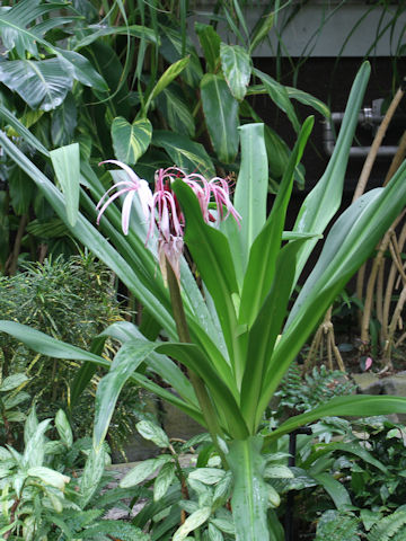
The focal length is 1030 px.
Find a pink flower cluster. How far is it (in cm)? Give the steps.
Pixel: (168, 206)
Opposite edges: (99, 202), (237, 212)
Size in pixels = sqrt((237 - 99)^2 + (212 - 202)^2) = 138 px
True size: about 36.0 cm
Distance = focal length * true size / size in pixels = 1030 * 36.0 / 138 = 268.7 cm
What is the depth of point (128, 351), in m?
2.57
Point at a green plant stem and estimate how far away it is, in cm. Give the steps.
Pixel: (193, 377)
Opposite edges: (166, 259), (224, 467)
Size in pixels = sqrt((224 - 166)^2 + (467 - 259)^2) = 216 px
True size: about 60.1 cm
Distance = focal length * true size / size in pixels = 1030 * 60.1 / 216 = 286.6 cm
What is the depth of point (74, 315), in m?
3.54
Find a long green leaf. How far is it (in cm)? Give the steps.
Pixel: (334, 173)
Opposite edges: (298, 276), (368, 64)
Size in pixels = sqrt((368 - 298)^2 + (276 - 64)^2) = 223 px
True size: about 70.1 cm
Distance = focal length * true size / size in pixels = 1030 * 70.1 / 223 = 323.8 cm
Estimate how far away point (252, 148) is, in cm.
331.4
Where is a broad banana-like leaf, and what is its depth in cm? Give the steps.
Pixel: (268, 237)
Opposite edges: (241, 322), (309, 117)
Size in pixels = sqrt((309 - 241)^2 + (322 - 117)^2) = 216 px
True size: about 61.6 cm
Distance = focal length * true size / size in pixels = 1030 * 61.6 / 216 = 293.7 cm
